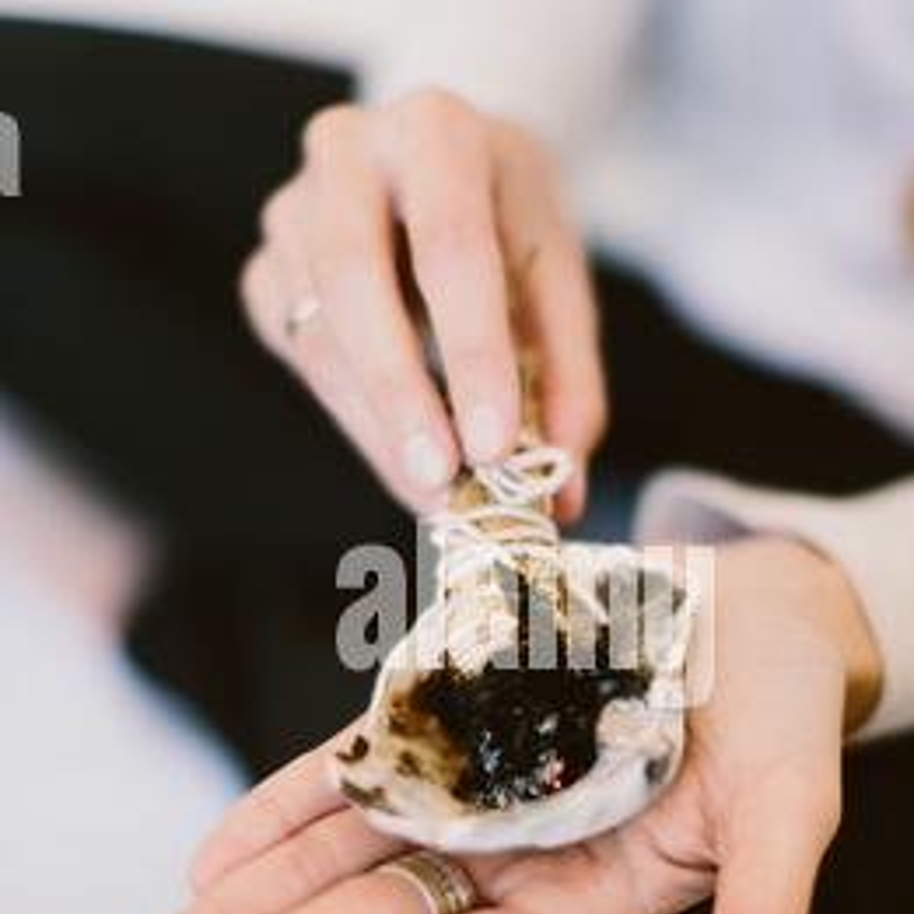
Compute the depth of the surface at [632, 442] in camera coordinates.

80.4 cm

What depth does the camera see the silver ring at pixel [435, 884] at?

59.0 cm

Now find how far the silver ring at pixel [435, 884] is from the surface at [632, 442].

24.7 cm

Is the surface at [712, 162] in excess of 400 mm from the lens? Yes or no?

Yes

